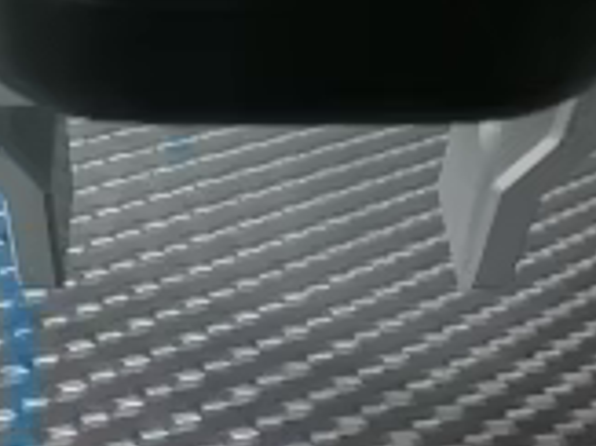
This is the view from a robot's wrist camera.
* **distance from camera to the spot at pixel (199, 166):** 49.1 cm.
* **the spot at pixel (137, 403) camera range:** 37.1 cm.
* **the spot at pixel (67, 371) camera distance:** 37.0 cm.
* **distance from camera to the spot at pixel (411, 188):** 53.9 cm.
* **more remote of the spot at pixel (469, 425) and the spot at pixel (568, 297):** The spot at pixel (568, 297).
